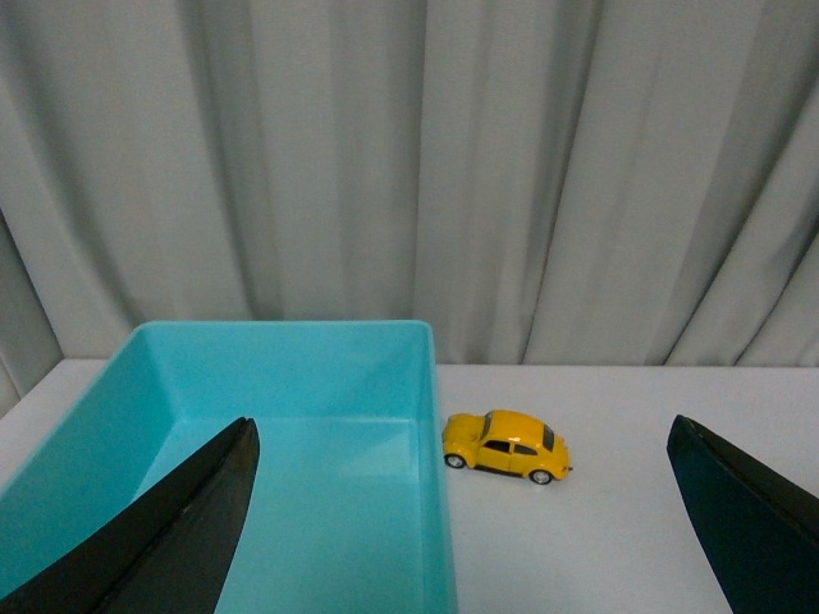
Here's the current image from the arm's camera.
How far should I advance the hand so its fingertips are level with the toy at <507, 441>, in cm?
Close to 22.0cm.
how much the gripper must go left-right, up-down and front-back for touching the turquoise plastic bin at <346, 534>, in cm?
It's 5.4cm to the left, 25.4cm down and 16.3cm forward.
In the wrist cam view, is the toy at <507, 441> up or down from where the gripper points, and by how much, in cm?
Shift 21.8cm down to line up.
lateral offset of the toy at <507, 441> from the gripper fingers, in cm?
Roughly 6.9cm to the right for the toy at <507, 441>.
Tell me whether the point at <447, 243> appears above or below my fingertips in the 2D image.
In the 2D image, the point at <447, 243> is above the fingertips.
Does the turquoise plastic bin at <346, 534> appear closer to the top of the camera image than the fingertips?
No.
